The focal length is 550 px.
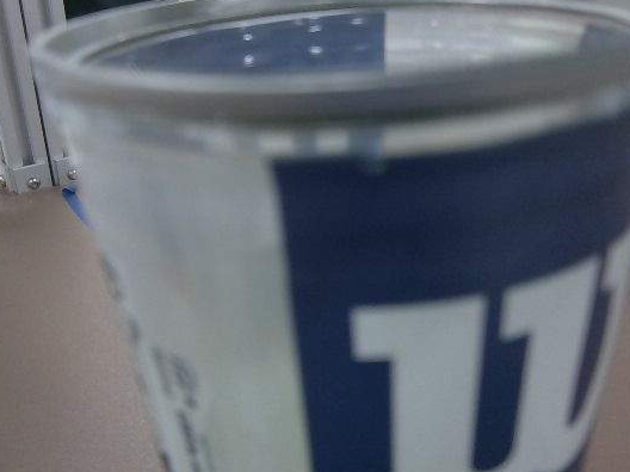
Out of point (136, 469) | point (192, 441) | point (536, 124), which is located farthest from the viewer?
point (136, 469)

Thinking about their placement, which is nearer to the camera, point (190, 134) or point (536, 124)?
point (190, 134)

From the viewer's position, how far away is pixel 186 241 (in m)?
0.099

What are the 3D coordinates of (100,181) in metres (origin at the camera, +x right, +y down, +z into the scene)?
(-0.043, -0.011, 0.112)

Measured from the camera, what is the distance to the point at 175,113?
9.8cm

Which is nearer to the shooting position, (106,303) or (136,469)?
(136,469)

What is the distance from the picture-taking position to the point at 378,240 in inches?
3.64

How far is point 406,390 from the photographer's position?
101 mm

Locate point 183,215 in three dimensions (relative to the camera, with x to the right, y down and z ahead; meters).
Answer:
(-0.023, -0.004, 0.097)

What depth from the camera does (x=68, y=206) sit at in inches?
18.09

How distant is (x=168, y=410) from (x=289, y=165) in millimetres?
68

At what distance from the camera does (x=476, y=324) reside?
107 mm

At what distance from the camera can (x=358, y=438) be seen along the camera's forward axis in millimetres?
102

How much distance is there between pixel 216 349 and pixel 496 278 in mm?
73

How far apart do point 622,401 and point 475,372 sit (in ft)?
0.836

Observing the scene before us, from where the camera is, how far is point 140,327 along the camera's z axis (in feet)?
0.394

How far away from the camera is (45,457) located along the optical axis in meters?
0.260

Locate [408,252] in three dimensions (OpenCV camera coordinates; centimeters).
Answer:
(1.6, 0.3, 9.5)

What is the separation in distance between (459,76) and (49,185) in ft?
1.465

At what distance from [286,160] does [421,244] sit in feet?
0.091

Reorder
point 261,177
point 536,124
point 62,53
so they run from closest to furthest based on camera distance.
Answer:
point 261,177 → point 536,124 → point 62,53

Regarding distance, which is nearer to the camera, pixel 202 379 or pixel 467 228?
pixel 467 228

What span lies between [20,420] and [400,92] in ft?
0.875
